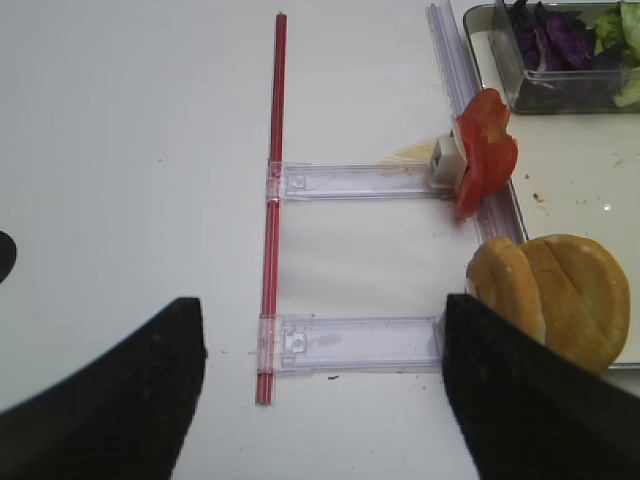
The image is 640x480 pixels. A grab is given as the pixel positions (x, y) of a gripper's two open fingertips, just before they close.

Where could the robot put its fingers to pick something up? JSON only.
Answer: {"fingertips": [[445, 118], [516, 196]]}

